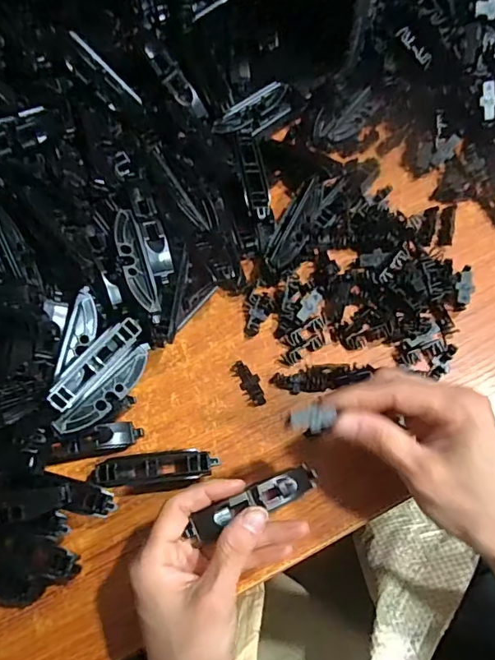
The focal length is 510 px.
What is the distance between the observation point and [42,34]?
0.378m

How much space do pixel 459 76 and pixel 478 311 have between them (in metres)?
0.183

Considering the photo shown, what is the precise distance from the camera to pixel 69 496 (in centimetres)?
30.2

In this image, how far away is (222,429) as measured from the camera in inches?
13.74

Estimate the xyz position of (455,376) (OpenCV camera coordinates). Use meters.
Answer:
(0.149, 0.034, 0.362)

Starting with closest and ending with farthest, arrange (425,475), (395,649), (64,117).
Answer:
(425,475)
(395,649)
(64,117)

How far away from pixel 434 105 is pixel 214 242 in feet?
0.710

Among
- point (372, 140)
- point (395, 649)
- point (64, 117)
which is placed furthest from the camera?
point (372, 140)

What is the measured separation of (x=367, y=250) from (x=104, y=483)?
25.3 cm

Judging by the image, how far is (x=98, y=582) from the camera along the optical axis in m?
0.310

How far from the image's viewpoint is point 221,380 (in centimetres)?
36.4

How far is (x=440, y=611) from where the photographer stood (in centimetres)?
34.8

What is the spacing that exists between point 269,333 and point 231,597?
0.616 feet

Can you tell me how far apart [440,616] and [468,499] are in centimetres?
16.3

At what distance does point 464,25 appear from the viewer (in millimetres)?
405

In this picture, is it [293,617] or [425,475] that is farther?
[293,617]

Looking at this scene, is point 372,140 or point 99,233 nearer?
point 99,233

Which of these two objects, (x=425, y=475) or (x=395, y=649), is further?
(x=395, y=649)

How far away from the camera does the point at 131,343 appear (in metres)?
0.337

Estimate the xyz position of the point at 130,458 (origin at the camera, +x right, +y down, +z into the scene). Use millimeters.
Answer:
(-78, 85, 328)

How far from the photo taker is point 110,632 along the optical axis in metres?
0.301

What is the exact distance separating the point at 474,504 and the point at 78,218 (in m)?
0.296

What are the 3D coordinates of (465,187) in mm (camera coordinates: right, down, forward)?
(174, -112, 419)
